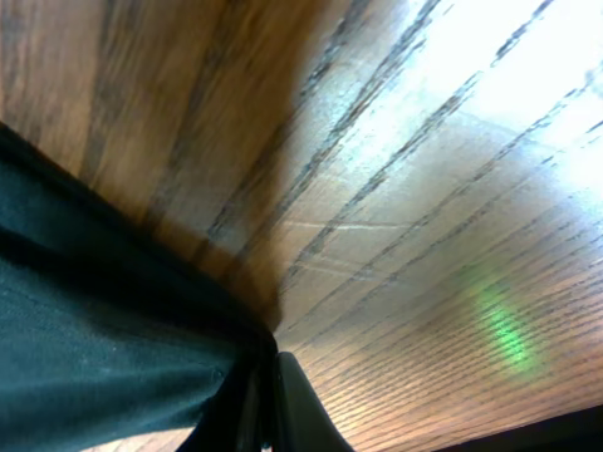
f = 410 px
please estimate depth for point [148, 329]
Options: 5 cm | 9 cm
9 cm
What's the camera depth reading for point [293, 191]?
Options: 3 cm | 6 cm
6 cm
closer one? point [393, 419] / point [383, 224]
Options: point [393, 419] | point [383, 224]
point [383, 224]
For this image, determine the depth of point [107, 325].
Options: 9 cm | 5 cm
9 cm
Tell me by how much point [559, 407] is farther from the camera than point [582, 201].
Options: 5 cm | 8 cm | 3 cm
8 cm
